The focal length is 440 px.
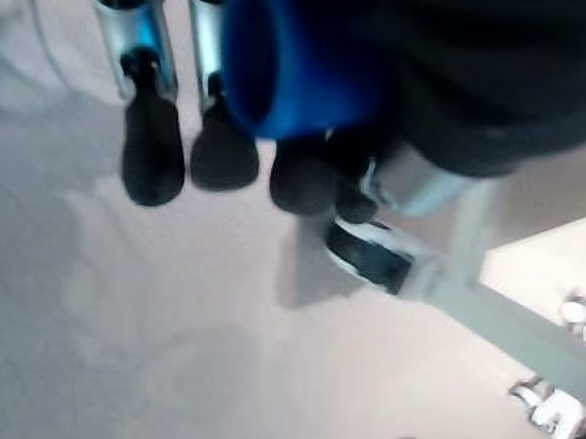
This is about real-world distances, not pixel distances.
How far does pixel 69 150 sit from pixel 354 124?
0.390 meters

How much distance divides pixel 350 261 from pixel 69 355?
1.123ft

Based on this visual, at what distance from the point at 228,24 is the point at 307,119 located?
2.7 centimetres

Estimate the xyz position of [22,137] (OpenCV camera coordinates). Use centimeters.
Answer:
(-24.0, -7.2, 39.5)

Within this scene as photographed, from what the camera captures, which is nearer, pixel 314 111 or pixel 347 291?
pixel 314 111

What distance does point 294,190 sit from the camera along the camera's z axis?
113 millimetres

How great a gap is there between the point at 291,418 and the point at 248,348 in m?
0.170

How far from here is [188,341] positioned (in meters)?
0.540

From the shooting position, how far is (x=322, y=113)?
0.283 ft

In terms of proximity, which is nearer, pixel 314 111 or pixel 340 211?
pixel 314 111

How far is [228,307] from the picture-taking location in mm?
558

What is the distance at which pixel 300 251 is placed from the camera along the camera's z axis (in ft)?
1.946

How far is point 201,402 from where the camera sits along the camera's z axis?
1.893 feet

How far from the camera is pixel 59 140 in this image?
0.410m

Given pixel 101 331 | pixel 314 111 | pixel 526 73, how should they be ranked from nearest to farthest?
pixel 526 73 < pixel 314 111 < pixel 101 331

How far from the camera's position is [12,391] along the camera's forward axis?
1.445 ft

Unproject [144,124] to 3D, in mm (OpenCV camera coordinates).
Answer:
(-38, -24, 115)

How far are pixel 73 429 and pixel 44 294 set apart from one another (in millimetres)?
175

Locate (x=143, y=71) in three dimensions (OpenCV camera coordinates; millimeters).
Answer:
(-40, -39, 120)

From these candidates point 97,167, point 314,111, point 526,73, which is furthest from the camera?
point 97,167

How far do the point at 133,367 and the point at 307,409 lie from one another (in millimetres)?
307

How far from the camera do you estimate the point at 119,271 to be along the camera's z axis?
0.471 m
